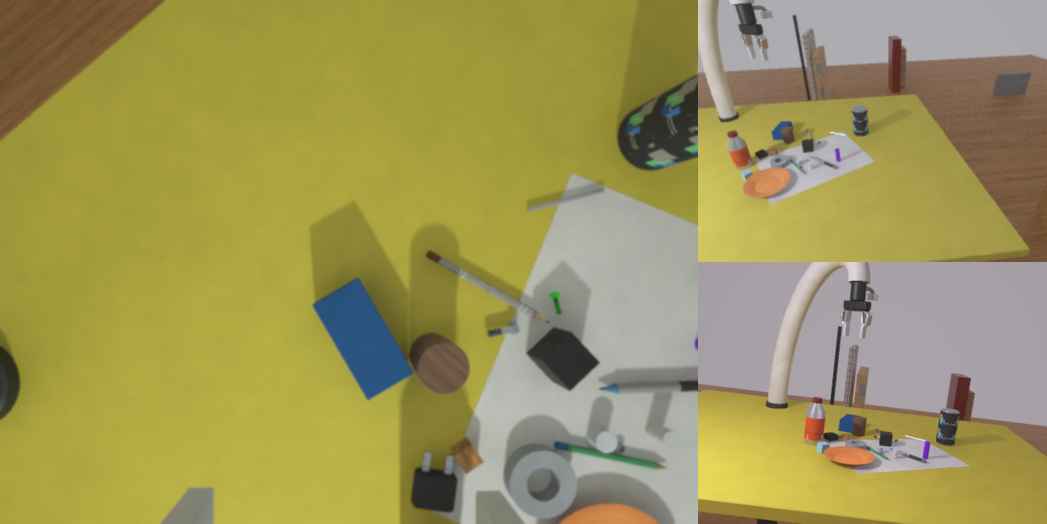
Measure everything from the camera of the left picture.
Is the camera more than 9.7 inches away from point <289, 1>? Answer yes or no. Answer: Yes.
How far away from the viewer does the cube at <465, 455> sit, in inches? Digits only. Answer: 17.4
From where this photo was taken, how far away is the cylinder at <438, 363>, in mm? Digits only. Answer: 404
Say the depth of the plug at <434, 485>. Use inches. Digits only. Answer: 17.4
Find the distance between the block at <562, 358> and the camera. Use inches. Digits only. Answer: 16.8
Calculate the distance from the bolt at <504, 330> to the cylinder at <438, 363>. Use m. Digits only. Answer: 0.093
